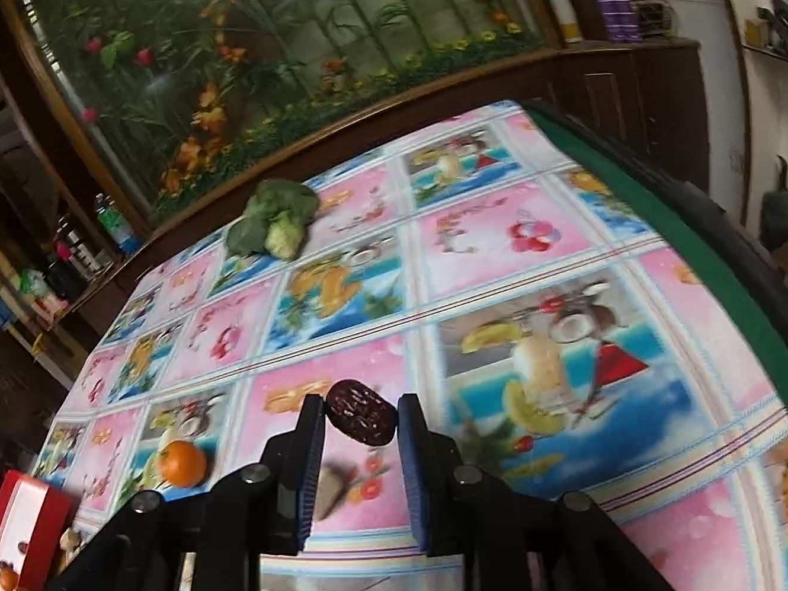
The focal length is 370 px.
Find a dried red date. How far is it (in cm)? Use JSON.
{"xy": [356, 409], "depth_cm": 11.7}
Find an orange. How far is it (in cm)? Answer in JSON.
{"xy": [182, 463], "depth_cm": 20.9}
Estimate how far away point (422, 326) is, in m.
0.236
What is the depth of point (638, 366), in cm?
14.2
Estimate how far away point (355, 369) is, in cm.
23.7
